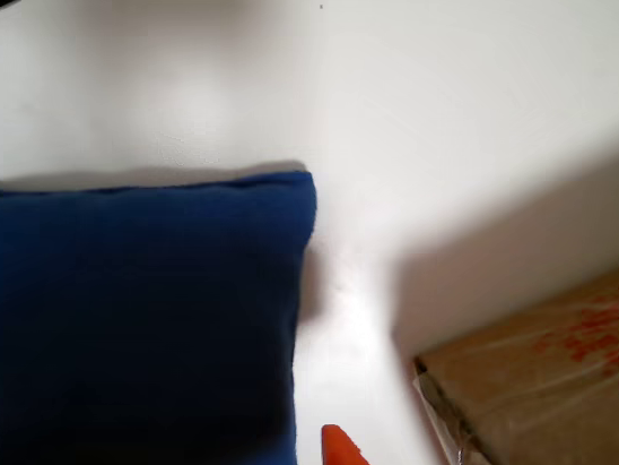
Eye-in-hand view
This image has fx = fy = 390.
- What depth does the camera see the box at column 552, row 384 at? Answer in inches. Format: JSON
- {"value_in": 3.1}
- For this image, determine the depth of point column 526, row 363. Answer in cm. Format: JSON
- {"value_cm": 8.7}
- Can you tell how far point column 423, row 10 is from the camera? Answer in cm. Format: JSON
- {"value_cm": 9.4}
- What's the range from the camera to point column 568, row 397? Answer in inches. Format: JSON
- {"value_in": 2.9}
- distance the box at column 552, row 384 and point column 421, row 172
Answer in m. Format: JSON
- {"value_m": 0.054}
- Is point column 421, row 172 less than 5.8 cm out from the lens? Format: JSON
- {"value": false}
